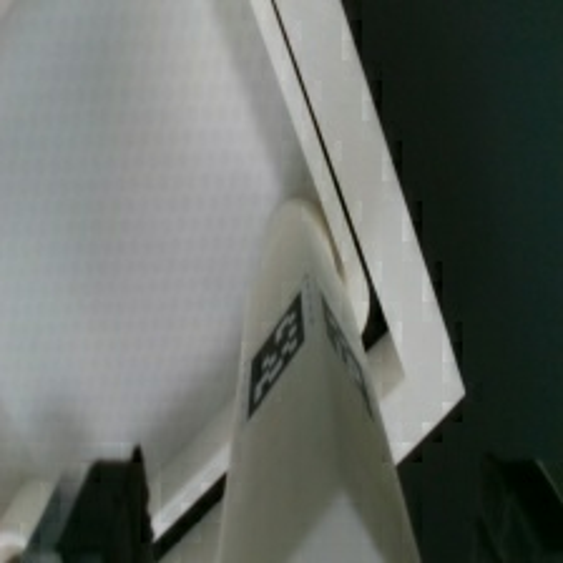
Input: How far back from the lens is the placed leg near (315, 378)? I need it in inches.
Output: 3.5 in
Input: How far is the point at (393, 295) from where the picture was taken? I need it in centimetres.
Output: 17.4 cm
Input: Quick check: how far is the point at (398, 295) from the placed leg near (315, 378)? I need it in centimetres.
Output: 9.7 cm
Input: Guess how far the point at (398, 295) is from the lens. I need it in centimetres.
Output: 17.4 cm
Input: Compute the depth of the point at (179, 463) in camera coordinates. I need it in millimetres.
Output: 206 mm
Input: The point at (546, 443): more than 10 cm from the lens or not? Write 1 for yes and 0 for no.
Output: 1
